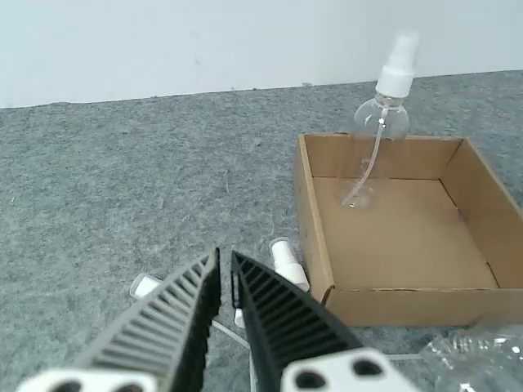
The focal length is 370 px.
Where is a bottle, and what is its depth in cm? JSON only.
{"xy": [382, 118], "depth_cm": 27.7}
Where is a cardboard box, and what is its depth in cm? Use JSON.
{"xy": [431, 256], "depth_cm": 30.3}
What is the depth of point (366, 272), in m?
0.289
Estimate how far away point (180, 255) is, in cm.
29.3
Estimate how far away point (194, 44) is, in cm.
43.3
